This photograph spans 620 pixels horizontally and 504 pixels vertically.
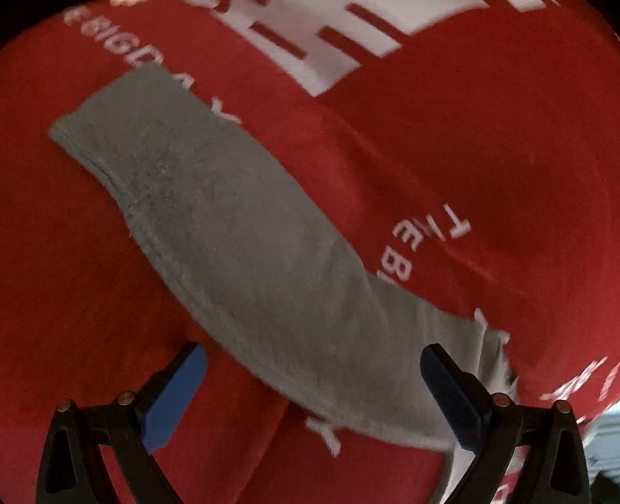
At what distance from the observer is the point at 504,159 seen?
170 mm

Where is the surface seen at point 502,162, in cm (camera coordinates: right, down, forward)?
(17.3, -8.5, 17.2)

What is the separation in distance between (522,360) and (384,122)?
0.38 m

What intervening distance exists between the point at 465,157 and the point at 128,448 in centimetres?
27.7

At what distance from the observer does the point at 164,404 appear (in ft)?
0.22

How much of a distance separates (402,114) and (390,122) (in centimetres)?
1.5

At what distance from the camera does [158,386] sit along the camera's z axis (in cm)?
7.1

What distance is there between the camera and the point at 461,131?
17.6 centimetres

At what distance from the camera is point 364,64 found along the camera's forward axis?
0.17 m

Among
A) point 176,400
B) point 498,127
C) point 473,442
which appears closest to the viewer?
point 473,442

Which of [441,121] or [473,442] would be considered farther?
[441,121]

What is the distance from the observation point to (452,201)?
214 mm

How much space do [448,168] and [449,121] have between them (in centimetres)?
4.3

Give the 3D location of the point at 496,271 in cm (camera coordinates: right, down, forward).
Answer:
(21.7, 1.9, 23.8)

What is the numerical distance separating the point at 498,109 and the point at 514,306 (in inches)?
9.54

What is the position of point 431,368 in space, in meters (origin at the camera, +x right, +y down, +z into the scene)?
(0.054, 0.051, 0.095)

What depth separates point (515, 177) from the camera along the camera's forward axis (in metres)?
0.17

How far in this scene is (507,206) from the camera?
0.629 ft

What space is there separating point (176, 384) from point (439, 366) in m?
0.11

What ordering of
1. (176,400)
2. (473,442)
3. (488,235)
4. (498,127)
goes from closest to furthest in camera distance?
(473,442) → (176,400) → (498,127) → (488,235)

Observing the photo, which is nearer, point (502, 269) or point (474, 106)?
point (474, 106)

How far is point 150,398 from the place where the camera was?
0.208 feet
